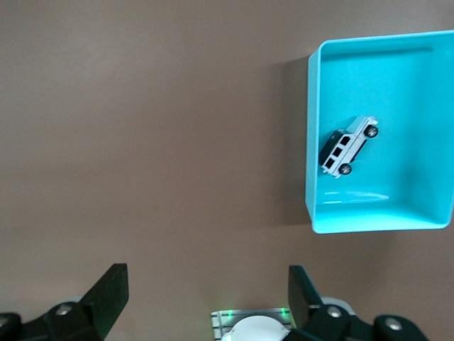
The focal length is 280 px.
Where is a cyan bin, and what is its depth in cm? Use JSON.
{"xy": [311, 177], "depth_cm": 51.5}
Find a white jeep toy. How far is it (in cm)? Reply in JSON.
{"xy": [347, 145], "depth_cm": 50.6}
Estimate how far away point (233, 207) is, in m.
0.59
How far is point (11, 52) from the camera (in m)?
0.51
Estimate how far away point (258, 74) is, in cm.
51.2
